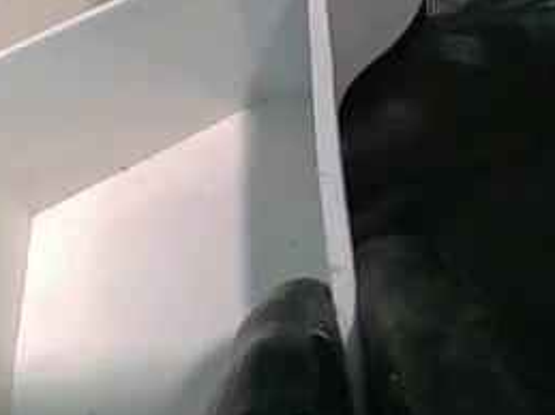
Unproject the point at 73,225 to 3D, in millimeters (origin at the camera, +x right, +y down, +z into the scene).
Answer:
(-36, 3, 153)

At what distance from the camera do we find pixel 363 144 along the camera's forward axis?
0.459 ft

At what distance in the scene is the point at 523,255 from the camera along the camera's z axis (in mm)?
126

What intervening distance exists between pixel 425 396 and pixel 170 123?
0.096 metres

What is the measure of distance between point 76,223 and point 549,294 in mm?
80

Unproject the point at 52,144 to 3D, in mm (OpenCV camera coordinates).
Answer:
(-39, -11, 151)

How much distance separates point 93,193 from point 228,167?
0.026m

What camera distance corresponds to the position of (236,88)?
15.1 centimetres

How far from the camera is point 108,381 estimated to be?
0.132 m

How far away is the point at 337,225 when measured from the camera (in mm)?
95

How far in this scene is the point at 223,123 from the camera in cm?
15.5

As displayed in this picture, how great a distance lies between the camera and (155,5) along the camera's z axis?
13.6 centimetres

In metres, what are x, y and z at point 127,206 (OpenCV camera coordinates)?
(-0.026, 0.000, 0.153)

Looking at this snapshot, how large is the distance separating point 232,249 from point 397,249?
0.056 m

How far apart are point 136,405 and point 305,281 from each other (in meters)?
0.050

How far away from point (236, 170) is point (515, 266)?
0.050 metres

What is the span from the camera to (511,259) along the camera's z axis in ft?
0.413

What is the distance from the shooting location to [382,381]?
0.071 metres
